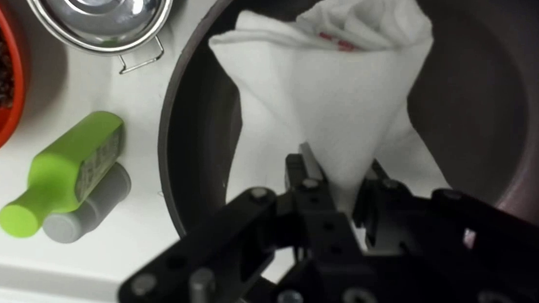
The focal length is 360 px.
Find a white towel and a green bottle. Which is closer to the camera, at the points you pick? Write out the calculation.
White towel: at (322, 70), depth ≈ 14.2 cm
Green bottle: at (69, 167), depth ≈ 22.0 cm
Compare the depths: 14.2 < 22.0
Closer: white towel
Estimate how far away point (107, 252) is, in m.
0.343
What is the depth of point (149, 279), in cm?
8.3
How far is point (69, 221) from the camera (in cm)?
24.9
